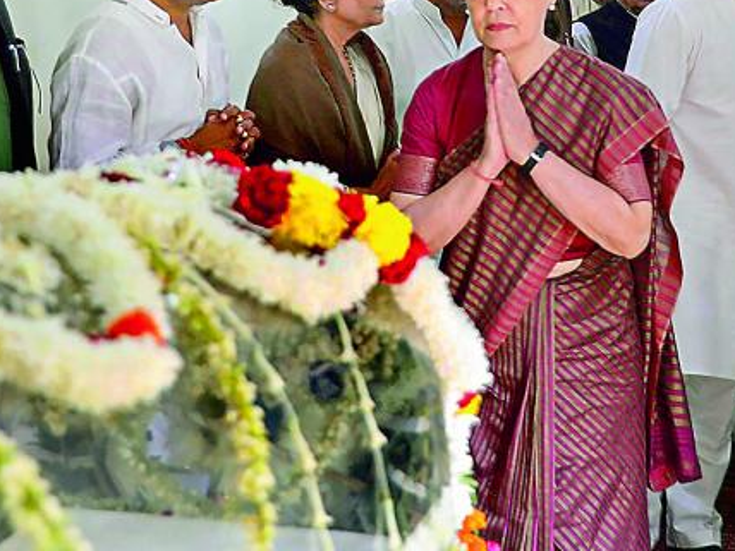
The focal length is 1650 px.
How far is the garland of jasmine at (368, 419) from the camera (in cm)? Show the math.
Endpoints: (342, 315), (397, 550)
True size ≈ 32.3 cm
Apparent size = √((397 − 342)² + (550 − 315)²) = 241 px
Depth = focal length × true size / apparent size = 1650 × 32.3 / 241 = 221.1 cm
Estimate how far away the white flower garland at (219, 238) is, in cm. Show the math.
Endpoints: (65, 183), (377, 278)
True size ≈ 40.6 cm
Apparent size = √((377 − 65)² + (278 − 183)²) = 326 px
Depth = focal length × true size / apparent size = 1650 × 40.6 / 326 = 205.5 cm
